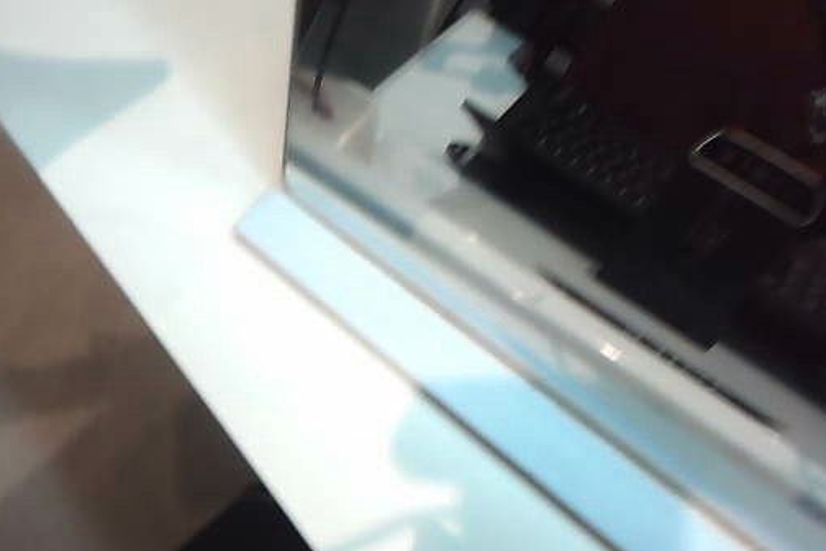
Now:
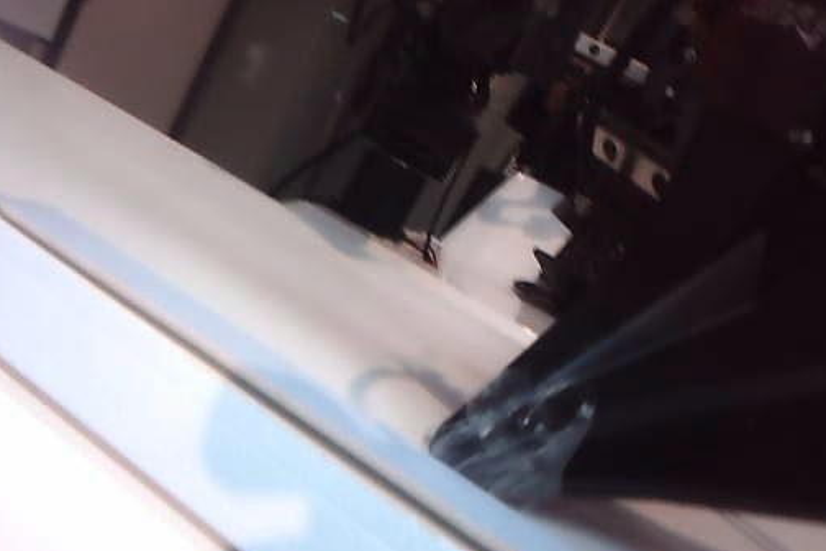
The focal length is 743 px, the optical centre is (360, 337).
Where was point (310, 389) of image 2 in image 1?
out of view
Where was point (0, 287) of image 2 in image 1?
out of view
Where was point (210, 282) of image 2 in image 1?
out of view
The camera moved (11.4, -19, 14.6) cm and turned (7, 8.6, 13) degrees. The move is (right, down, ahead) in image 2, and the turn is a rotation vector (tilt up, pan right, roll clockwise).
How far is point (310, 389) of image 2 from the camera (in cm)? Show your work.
Match in image 1: out of view, so can't triangulate
Depth ~ 11.4 cm
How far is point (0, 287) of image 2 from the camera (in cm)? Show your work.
Match in image 1: out of view, so can't triangulate
Depth ~ 12.3 cm
